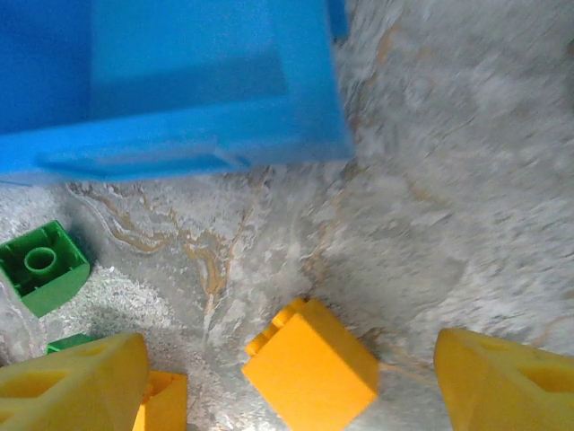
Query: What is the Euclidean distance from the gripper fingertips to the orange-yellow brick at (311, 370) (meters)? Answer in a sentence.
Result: The Euclidean distance from the gripper fingertips to the orange-yellow brick at (311, 370) is 0.034m.
